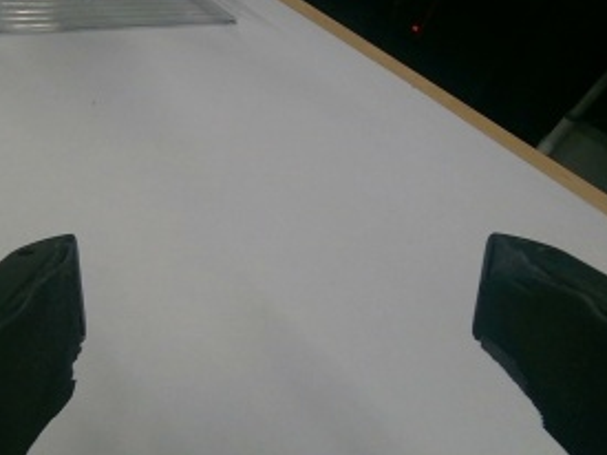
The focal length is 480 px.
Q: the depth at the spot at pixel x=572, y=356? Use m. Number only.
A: 0.075
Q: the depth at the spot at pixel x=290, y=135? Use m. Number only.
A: 0.320
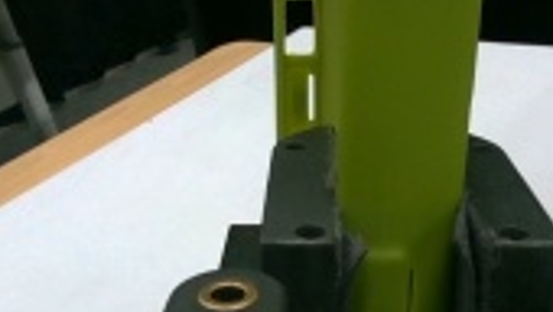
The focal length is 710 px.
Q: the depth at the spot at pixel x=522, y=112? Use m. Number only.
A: 0.447
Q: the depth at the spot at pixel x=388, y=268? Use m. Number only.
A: 0.089
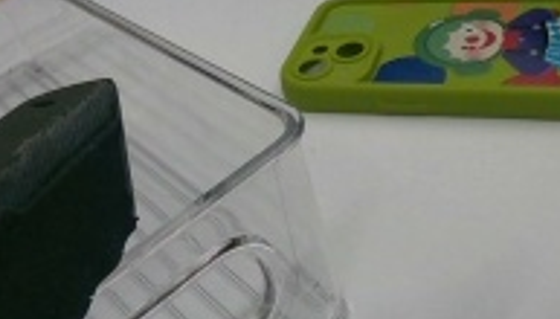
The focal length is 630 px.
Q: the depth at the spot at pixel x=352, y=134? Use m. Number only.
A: 0.248
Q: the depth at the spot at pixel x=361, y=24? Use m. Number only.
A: 0.288
